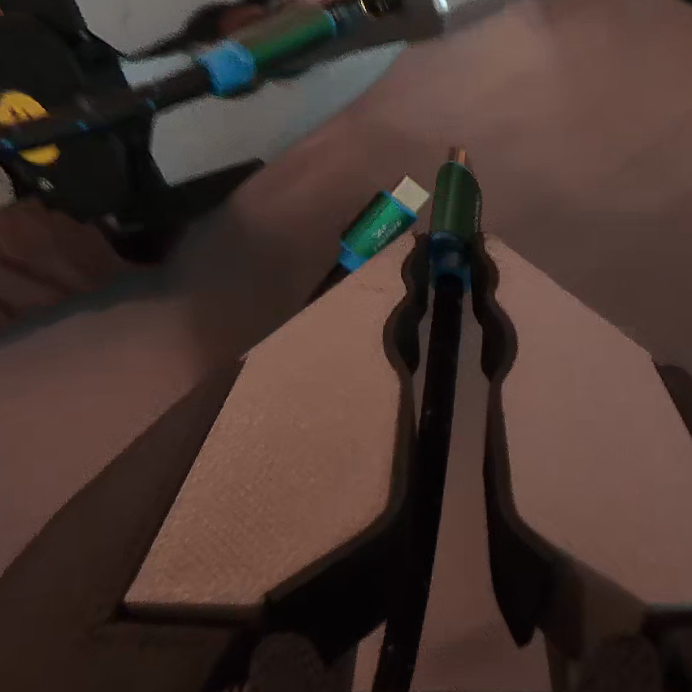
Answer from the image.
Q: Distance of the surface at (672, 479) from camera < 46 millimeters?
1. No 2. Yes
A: 1
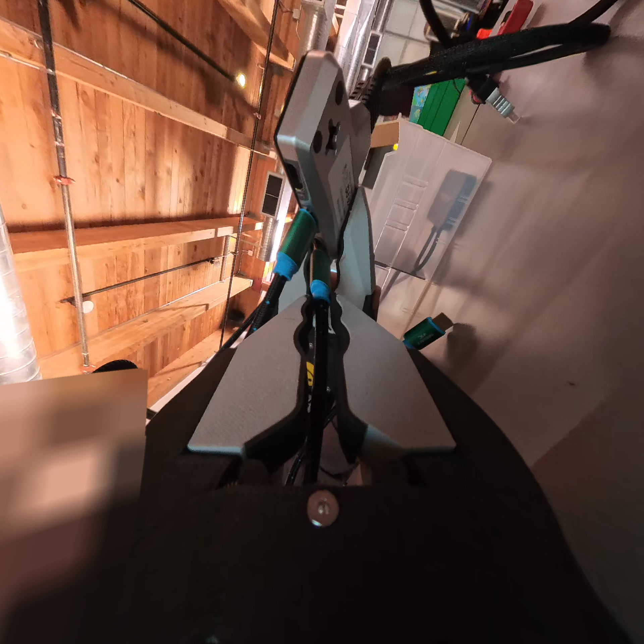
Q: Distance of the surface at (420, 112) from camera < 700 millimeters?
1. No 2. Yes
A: 1
